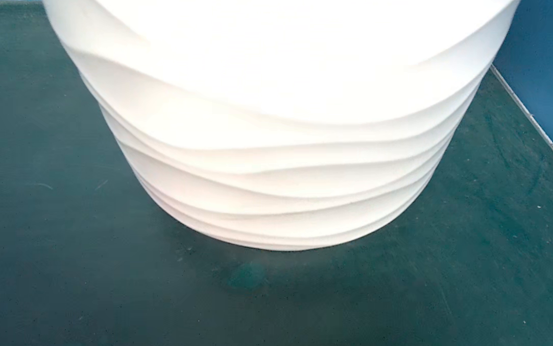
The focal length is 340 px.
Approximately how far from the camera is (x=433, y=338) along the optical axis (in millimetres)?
166

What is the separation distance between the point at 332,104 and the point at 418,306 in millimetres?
128

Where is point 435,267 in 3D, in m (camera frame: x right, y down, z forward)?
(0.096, 0.052, 0.192)

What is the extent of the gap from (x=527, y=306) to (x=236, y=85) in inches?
7.62

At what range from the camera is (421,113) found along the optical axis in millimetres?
121

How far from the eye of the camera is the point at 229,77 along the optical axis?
0.103m

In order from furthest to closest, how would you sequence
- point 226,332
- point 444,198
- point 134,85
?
point 444,198
point 226,332
point 134,85

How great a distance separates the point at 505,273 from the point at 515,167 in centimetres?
9.1

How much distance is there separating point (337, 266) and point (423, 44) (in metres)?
0.127

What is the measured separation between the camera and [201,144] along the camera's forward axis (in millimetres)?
127

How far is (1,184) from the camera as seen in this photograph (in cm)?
23.6

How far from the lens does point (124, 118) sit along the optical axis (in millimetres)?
140

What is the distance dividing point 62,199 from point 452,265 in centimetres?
24.3

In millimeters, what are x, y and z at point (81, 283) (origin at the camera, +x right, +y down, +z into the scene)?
(-103, 56, 191)

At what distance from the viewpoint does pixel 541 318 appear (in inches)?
6.72

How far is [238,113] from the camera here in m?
0.112

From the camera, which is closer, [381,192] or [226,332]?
[381,192]

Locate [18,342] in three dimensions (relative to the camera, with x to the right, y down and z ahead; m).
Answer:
(-0.123, 0.077, 0.173)

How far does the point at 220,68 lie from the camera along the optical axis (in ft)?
0.334

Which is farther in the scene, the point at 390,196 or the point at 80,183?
the point at 80,183

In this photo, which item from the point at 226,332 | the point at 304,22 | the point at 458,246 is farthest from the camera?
the point at 458,246

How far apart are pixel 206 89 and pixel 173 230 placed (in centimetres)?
12.5

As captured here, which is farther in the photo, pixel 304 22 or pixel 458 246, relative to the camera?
pixel 458 246
